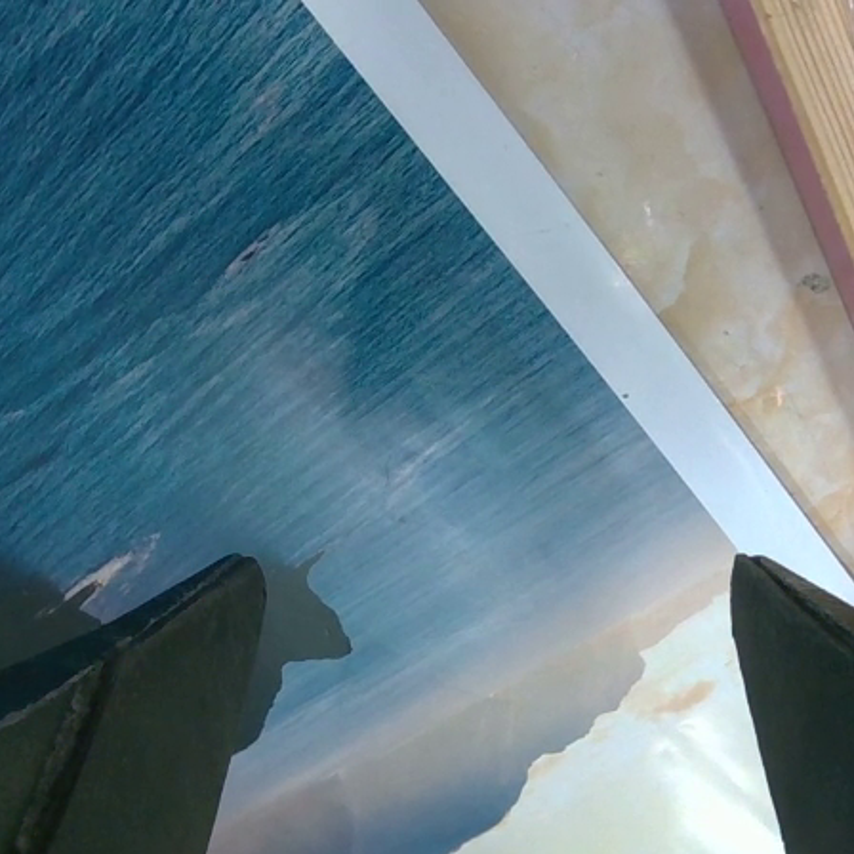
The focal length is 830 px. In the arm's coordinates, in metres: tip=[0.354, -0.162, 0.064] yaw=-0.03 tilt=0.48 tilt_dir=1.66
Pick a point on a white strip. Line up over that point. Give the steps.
White strip: at (387, 37)
Spot straight below the gripper: (505, 469)
Gap right in the image ≈ -0.023 m
Gap up in the image ≈ 0.089 m
Image right, in the arm's axes = (cos(yaw), sin(yaw)) = (cos(-0.03), sin(-0.03)) = (1.000, -0.030)
Image up, in the arm's axes = (-sin(yaw), cos(yaw)) = (0.030, 1.000)
Move = gap right × image right + gap up × image up = -0.023 × (1.000, -0.030) + 0.089 × (0.030, 1.000) = (-0.020, 0.090) m
Goal = tip + move = (0.354, -0.162) + (-0.020, 0.090) = (0.334, -0.072) m
Length of the move = √((-0.020)² + 0.090²) = 0.092 m
Lined up before moving (within 0.02 m)? 0.092 ≥ 0.02, so no
